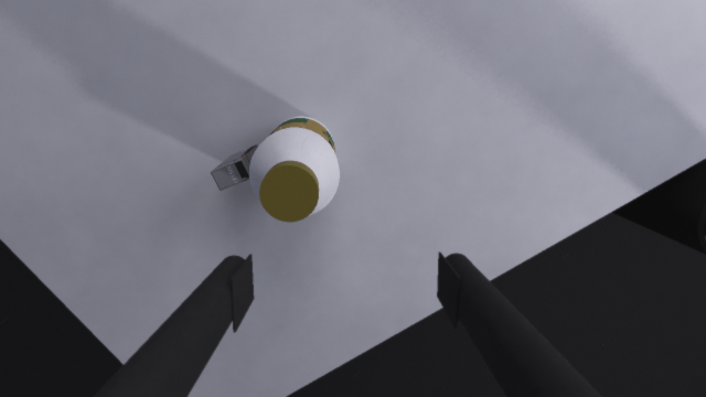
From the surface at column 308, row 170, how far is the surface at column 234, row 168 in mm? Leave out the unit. 89
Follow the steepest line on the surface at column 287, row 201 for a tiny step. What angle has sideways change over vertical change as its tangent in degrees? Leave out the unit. 90
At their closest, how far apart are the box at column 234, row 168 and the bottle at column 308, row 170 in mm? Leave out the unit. 6
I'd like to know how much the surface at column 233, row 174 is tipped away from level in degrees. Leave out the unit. 0
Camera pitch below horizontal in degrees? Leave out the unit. 73
